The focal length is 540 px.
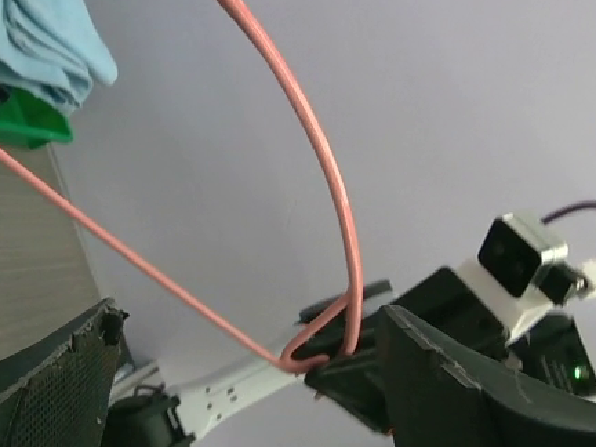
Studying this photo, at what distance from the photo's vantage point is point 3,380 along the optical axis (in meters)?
0.084

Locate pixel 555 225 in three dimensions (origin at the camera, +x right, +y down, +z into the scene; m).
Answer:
(0.401, 0.004, 0.868)

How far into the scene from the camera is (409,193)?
89.5 cm

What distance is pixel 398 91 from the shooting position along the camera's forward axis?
90.3 cm

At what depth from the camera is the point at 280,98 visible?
3.044 feet

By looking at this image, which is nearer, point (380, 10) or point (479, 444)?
point (479, 444)

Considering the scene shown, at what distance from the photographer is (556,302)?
33.4 centimetres

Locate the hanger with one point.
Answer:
[335, 184]

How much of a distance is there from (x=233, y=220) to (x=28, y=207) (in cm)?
32.9

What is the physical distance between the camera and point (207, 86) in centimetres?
94.4

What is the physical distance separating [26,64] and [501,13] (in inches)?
27.92

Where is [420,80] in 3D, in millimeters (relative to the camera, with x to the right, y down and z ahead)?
(197, -231, 899)

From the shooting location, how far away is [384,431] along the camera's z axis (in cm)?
33.2

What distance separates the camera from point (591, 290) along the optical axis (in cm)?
33.0

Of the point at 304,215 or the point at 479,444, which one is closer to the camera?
the point at 479,444

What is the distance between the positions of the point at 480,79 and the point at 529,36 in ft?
0.319

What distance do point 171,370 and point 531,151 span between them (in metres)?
0.705

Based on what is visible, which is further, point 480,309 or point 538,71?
point 538,71
